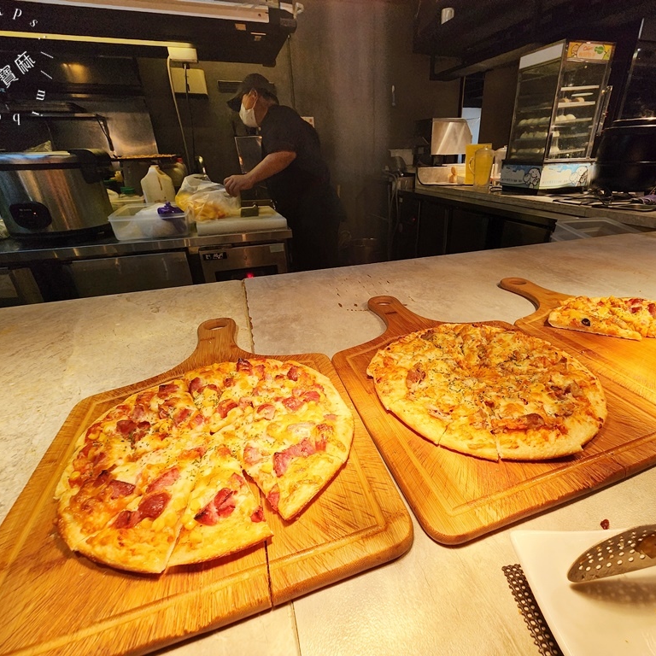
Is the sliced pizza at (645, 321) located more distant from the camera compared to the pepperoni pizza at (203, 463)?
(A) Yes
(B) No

A

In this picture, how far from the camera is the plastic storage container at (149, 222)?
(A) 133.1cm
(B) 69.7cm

A

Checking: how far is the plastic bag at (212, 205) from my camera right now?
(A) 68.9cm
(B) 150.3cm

B

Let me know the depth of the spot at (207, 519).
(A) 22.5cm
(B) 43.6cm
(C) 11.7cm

B

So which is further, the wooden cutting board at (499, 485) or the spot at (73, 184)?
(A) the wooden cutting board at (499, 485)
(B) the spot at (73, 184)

B

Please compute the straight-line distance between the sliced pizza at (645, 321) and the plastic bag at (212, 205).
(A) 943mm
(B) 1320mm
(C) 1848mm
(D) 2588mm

B

